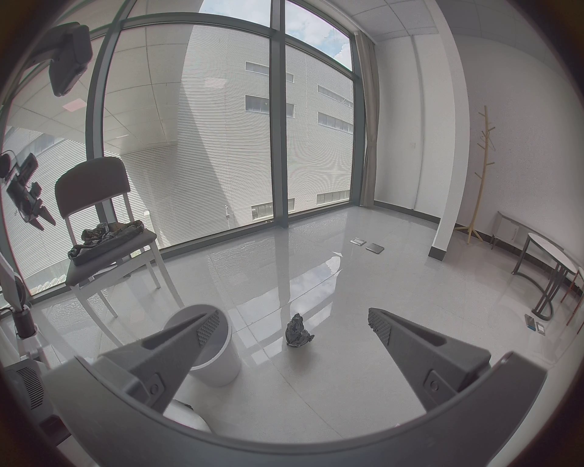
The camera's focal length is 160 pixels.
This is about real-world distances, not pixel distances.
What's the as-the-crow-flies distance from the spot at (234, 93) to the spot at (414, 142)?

2.351 m

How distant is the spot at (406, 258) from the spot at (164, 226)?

1.945 m

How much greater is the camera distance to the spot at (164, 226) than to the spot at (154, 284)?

0.263 m

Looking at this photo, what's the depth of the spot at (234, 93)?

1.022 m

